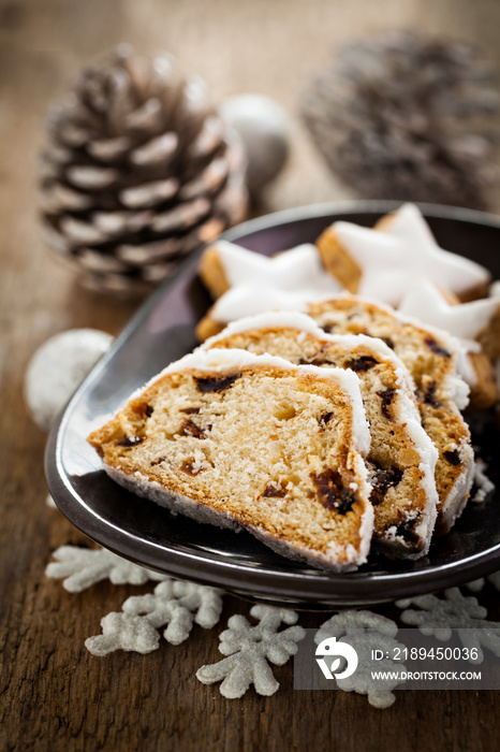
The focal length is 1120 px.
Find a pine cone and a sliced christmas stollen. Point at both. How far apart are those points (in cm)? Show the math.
Pine cone: at (136, 172), depth ≈ 44.6 cm
Sliced christmas stollen: at (251, 452), depth ≈ 33.4 cm
Difference in the image plane ≈ 11.4 cm
Depth difference = 44.6 − 33.4 = 11.2 cm
Total distance = √(difference in the image plane² + depth difference²) = √(11.4² + 11.2²) = 16.0 cm
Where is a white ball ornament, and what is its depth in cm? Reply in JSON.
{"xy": [61, 371], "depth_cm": 41.0}
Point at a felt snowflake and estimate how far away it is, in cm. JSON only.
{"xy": [158, 616], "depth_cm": 35.6}
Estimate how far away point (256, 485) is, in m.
0.330
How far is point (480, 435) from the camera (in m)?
0.375
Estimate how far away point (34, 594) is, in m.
0.372
